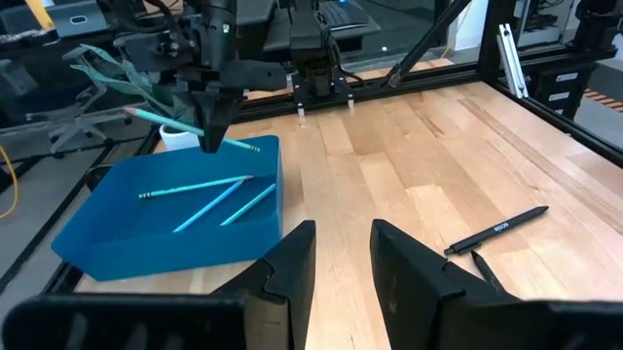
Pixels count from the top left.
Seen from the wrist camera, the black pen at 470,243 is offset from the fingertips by 6.3 inches to the right.
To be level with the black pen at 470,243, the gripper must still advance 7.9 inches.
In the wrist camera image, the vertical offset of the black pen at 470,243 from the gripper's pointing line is 5.1 inches down.
